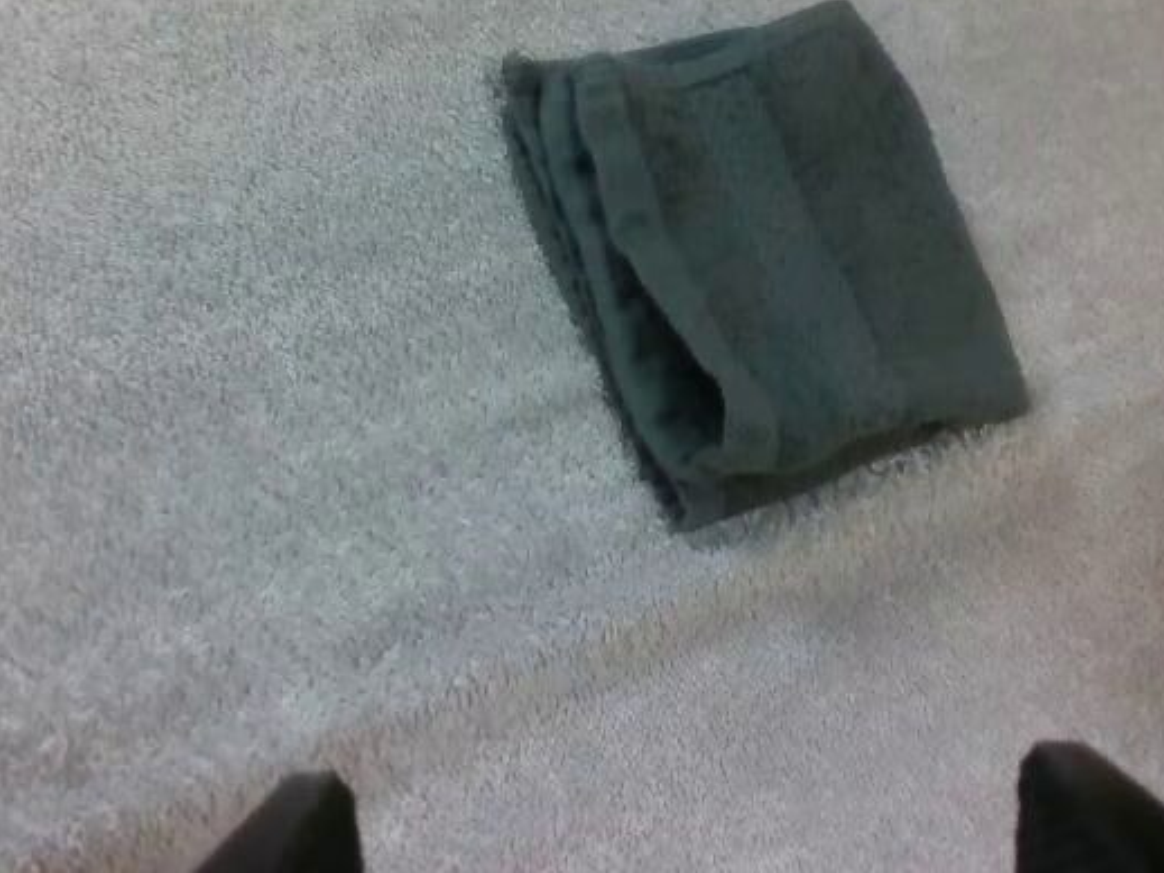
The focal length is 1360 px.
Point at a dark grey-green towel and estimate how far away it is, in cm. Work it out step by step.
Position in the image: (788, 299)
Opposite edges: (682, 40), (849, 464)
Span in pixels = sqrt((849 - 682)^2 + (464 - 40)^2) = 456 px
Real span ≈ 15.3 cm
Distance = focal length * real span / span in pixels = 1360 * 15.3 / 456 = 45.6 cm
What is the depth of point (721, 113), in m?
0.452
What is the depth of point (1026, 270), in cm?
50.7
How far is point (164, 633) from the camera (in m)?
0.342
